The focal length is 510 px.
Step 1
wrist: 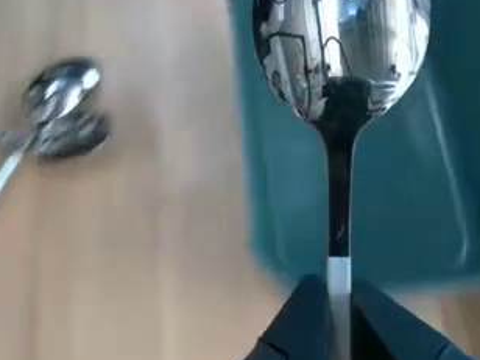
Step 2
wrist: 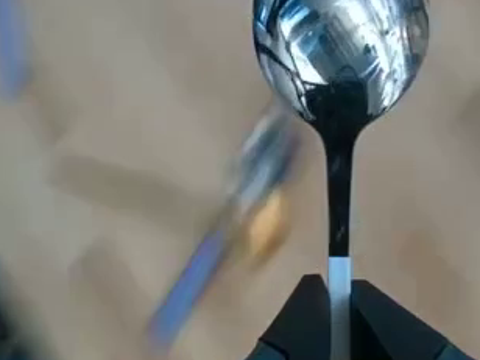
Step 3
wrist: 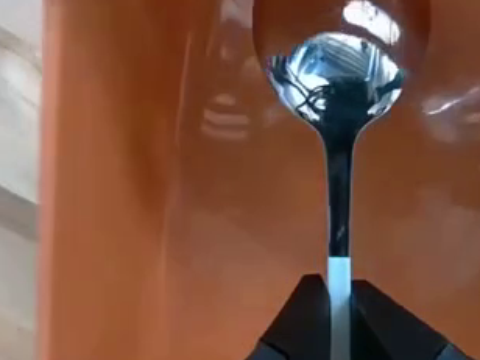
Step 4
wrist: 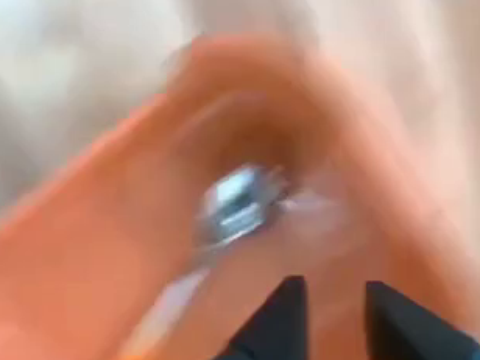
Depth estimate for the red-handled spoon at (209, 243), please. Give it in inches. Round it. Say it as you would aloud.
nine inches
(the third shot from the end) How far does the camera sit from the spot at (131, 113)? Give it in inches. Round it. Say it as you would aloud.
thirteen inches
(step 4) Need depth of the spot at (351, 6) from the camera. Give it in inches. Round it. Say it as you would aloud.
eight inches
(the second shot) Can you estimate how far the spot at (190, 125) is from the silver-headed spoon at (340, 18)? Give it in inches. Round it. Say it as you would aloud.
nine inches
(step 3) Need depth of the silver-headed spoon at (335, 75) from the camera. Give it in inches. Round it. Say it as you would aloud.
three inches
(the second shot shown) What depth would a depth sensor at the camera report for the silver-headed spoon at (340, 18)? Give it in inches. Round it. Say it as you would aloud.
three inches
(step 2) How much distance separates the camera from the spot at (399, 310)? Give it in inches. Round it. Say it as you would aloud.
three inches
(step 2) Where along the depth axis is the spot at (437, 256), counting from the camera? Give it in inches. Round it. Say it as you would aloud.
ten inches
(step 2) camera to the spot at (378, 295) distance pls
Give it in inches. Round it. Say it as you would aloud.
four inches
